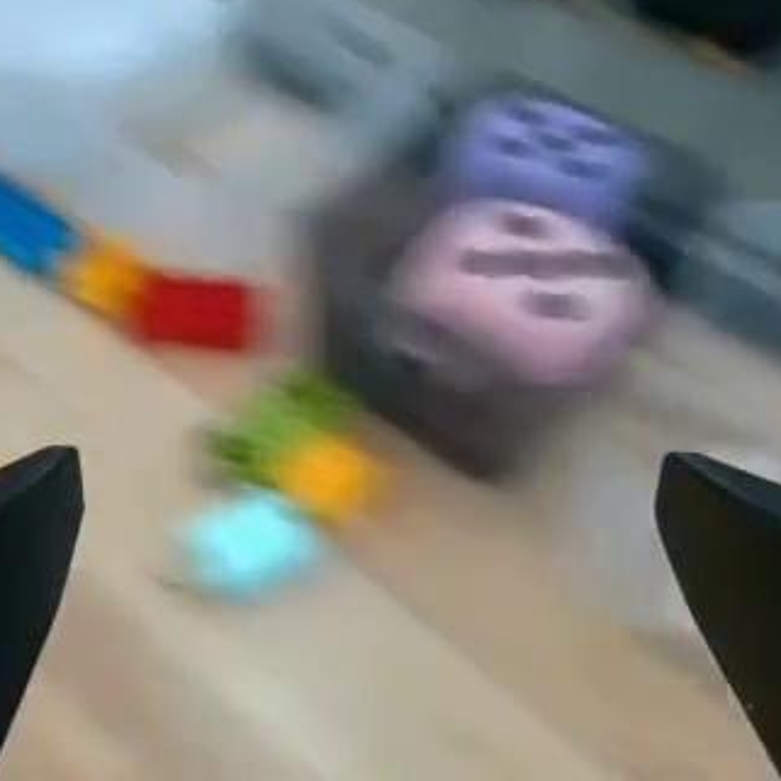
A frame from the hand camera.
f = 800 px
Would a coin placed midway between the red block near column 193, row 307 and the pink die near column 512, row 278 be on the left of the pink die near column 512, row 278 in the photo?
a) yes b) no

a)

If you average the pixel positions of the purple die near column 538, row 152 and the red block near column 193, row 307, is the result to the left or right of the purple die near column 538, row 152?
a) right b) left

b)

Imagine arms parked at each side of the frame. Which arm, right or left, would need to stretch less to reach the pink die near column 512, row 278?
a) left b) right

b)

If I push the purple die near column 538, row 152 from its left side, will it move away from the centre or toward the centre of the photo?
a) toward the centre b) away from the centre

b)

